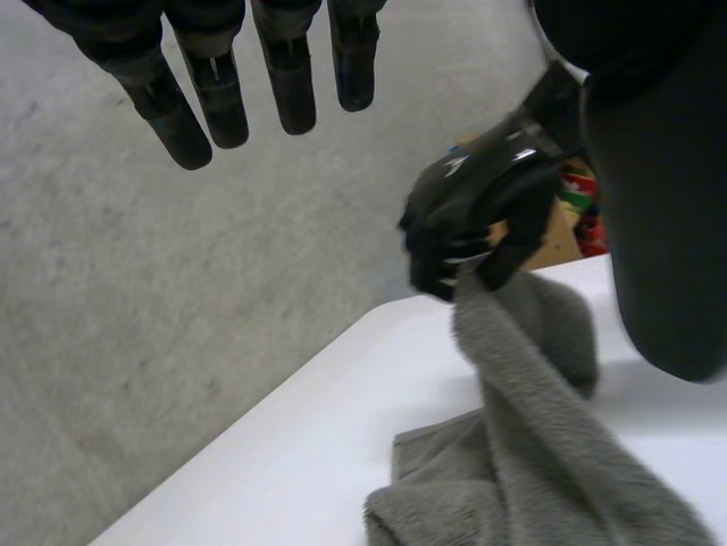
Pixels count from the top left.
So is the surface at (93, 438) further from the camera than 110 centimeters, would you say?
No.

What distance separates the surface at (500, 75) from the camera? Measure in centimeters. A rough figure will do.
Estimated at 191 centimeters.

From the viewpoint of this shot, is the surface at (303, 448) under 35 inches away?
Yes.

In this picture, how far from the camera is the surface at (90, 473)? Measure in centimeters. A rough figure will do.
That's 60 centimeters.

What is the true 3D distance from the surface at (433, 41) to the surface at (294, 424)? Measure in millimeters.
I get 1392 millimeters.

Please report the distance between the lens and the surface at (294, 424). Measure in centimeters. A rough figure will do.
It's roughly 65 centimeters from the lens.

